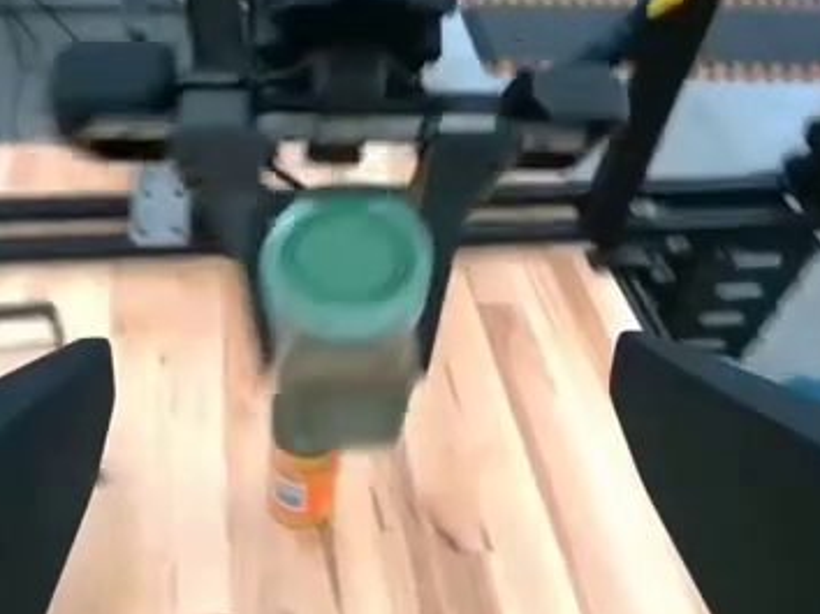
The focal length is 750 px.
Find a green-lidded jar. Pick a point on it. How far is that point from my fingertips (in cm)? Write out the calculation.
Where the fingertips would meet: pixel (369, 375), depth ~ 11.0 cm
Green-lidded jar: pixel (348, 246), depth ~ 20.4 cm
Ahead = object depth - fingertip depth = 20.4 - 11.0 = 9.4 cm
Right of the fingertips ~ 0.3 cm
Down from the fingertips ~ -1.8 cm
Distance = sqrt(ahead**2 + right**2 + down**2) = sqrt(9.4**2 + 0.3**2 + (-1.8)**2) = 9.6 cm
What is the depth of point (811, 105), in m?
2.377
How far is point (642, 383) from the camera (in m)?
0.099
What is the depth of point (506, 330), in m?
0.647
